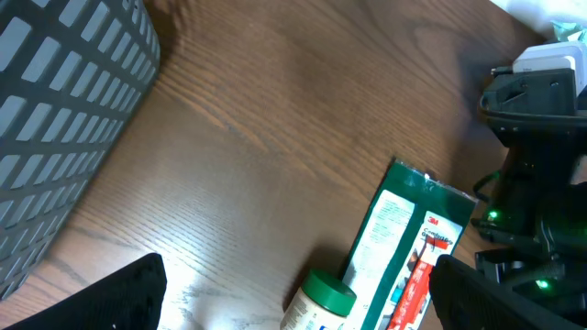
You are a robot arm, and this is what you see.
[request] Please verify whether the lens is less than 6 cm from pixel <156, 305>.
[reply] No.
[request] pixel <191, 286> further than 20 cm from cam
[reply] Yes.
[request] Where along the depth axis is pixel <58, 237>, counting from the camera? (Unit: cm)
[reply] 35.3
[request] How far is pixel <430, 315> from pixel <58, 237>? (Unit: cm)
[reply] 50.1
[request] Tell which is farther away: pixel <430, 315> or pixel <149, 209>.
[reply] pixel <430, 315>
